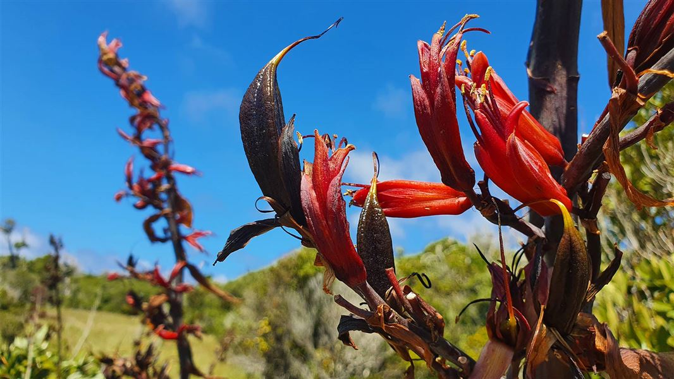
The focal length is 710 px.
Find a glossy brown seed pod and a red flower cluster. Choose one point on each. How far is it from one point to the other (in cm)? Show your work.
Glossy brown seed pod: at (375, 240), depth ~ 20.9 cm
Red flower cluster: at (147, 148), depth ~ 86.2 cm
Difference across the image ~ 25.0 cm
Depth difference = 86.2 - 20.9 = 65.3 cm
Straight-line distance = sqrt(difference across the image**2 + depth difference**2) = sqrt(25.0**2 + 65.3**2) = 69.9 cm
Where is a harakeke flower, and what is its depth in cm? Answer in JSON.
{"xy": [441, 108], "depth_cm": 21.1}
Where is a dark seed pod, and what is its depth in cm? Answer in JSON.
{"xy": [267, 128], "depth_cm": 20.2}
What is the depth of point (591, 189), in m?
0.217
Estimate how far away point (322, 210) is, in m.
0.204
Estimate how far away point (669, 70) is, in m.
0.202
